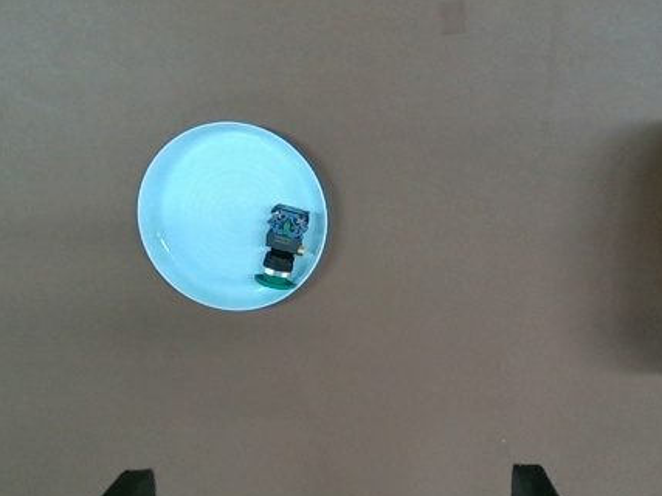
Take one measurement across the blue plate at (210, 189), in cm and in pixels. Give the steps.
Physical size ≈ 18.2 cm
Edges: (233, 123), (233, 309)
Size in the image = 309 − 123 = 186 px
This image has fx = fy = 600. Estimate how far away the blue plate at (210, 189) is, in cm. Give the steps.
Depth = focal length × physical size ÷ size in the image = 600 × 18.2 ÷ 186 = 58.7 cm
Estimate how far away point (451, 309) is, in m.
0.609
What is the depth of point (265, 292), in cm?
60.1
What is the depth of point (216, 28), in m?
0.559
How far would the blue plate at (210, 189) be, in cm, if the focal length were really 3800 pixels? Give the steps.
Depth = focal length × physical size ÷ size in the image = 3800 × 18.2 ÷ 186 = 371.8 cm
